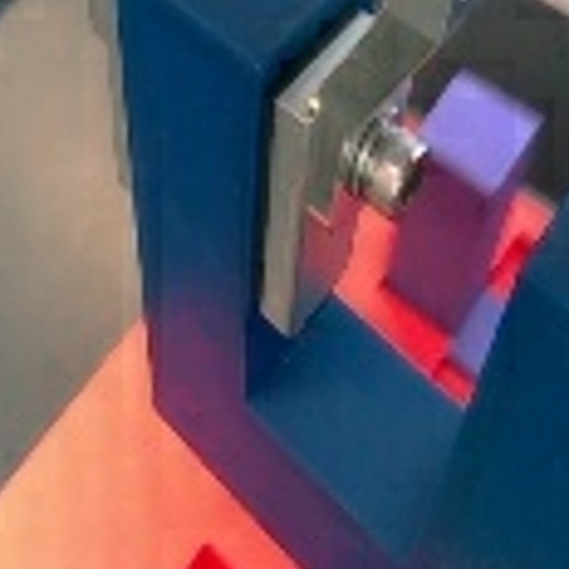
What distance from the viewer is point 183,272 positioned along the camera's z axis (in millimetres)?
151

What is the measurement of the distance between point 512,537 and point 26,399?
0.25 m

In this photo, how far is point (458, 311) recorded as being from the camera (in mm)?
284

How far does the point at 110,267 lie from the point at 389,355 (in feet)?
0.73

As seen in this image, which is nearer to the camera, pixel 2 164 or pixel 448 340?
pixel 448 340

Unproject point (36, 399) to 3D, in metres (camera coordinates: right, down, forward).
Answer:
(-0.109, 0.038, 0.326)

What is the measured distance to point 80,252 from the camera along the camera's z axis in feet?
1.20

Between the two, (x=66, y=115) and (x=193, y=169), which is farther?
(x=66, y=115)

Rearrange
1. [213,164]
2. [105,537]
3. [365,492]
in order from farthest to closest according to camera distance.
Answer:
[105,537]
[365,492]
[213,164]

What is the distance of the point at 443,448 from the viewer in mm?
159

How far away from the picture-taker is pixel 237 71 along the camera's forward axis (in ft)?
0.37

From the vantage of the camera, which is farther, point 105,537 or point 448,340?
point 448,340

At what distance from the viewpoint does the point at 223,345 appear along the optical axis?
0.511ft

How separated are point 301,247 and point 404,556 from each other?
53 mm

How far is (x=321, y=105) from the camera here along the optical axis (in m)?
0.11

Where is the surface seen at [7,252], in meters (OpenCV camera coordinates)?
(-0.135, -0.012, 0.363)

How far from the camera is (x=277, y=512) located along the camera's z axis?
0.580 feet

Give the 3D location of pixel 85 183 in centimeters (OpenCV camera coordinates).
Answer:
(-10.2, -3.9, 38.6)

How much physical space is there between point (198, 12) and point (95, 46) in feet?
1.13

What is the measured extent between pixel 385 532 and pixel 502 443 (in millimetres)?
43

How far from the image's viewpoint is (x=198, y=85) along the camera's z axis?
0.12m

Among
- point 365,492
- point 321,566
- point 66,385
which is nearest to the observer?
point 365,492
